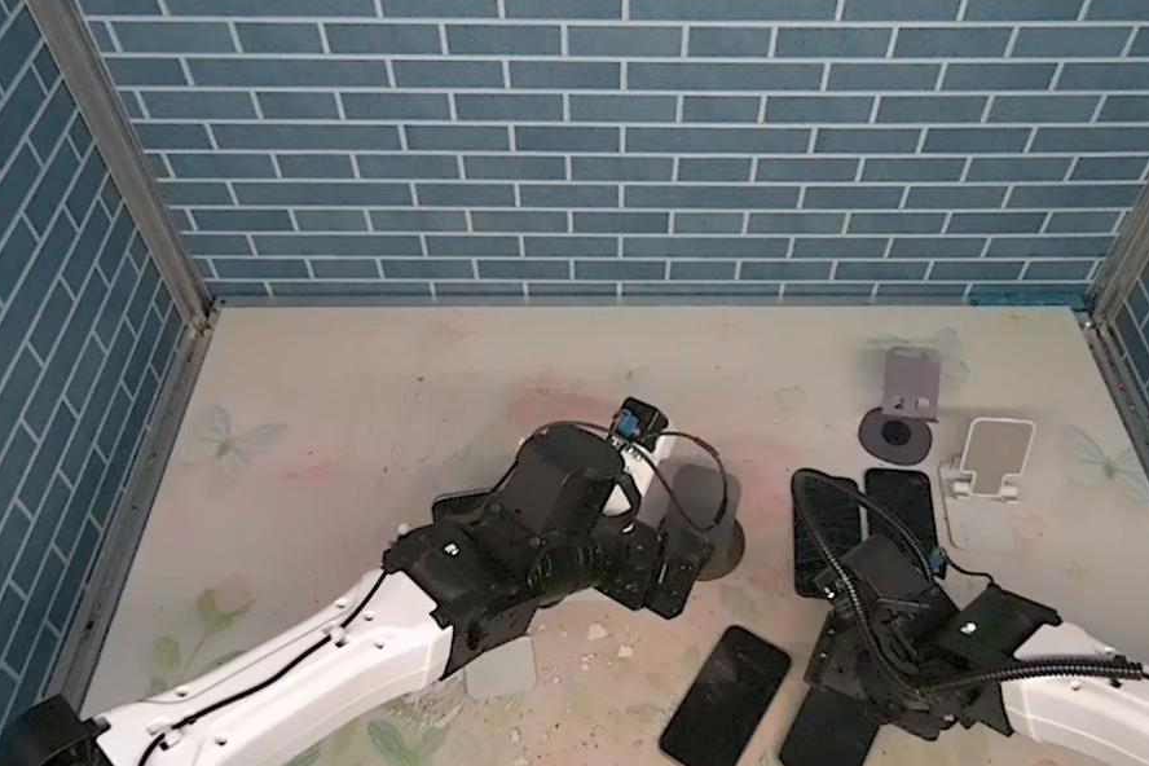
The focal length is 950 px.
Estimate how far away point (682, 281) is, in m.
1.26
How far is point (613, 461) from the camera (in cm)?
63.0
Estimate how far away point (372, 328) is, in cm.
122.8
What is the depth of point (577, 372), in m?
1.17
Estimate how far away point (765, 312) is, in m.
1.26
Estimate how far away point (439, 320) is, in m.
1.24
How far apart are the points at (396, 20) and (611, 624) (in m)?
0.65
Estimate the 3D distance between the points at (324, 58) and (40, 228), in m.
0.33
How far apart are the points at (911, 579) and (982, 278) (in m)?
0.71
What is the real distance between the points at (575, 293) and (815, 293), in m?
0.32
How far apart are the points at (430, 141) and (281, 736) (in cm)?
76.4
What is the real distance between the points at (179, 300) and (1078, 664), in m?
1.12
